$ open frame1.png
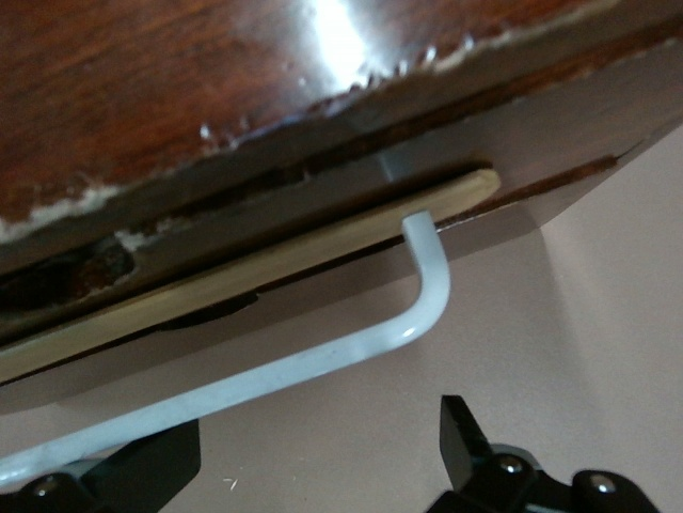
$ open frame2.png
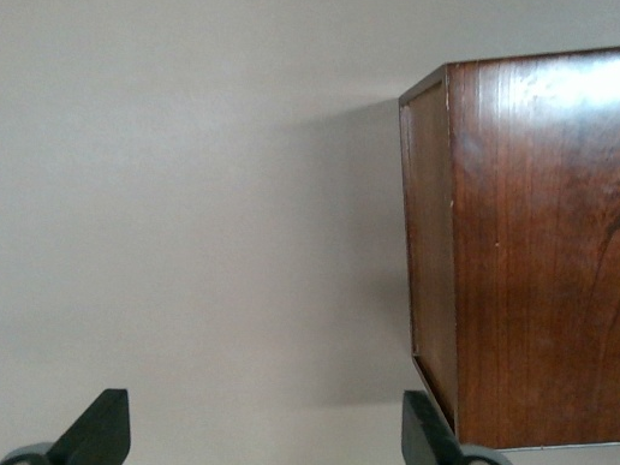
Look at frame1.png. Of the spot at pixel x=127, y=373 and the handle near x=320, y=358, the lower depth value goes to the handle near x=320, y=358.
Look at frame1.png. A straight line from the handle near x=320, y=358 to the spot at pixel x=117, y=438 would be 5.9 centimeters long.
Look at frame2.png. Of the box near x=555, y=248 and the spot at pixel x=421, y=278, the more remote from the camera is the spot at pixel x=421, y=278.
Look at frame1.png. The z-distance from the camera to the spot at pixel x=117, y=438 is 11.0 centimeters.
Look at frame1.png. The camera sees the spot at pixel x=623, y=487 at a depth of 9.4 centimeters.
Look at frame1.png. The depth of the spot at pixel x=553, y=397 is 24.5 centimeters.
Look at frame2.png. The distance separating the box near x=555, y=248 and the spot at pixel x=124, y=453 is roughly 37.3 centimeters.
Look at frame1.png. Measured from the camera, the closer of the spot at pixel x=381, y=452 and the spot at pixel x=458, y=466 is the spot at pixel x=458, y=466.
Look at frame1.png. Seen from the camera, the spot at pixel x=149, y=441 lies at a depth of 11.7 centimeters.
